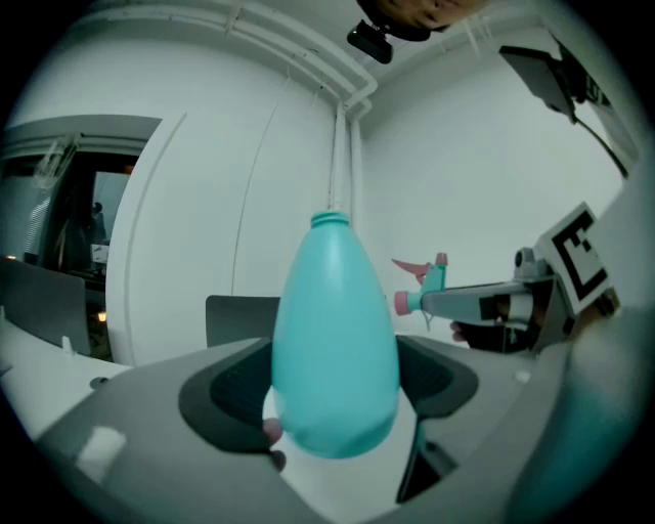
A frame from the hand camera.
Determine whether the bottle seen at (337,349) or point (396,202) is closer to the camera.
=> the bottle seen at (337,349)
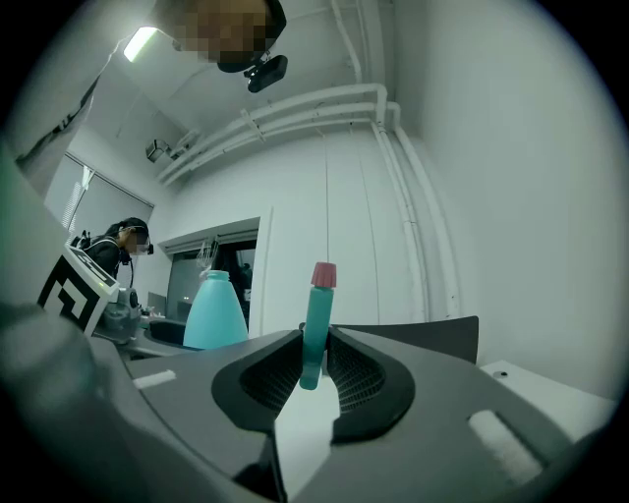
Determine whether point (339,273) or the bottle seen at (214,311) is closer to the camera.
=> the bottle seen at (214,311)
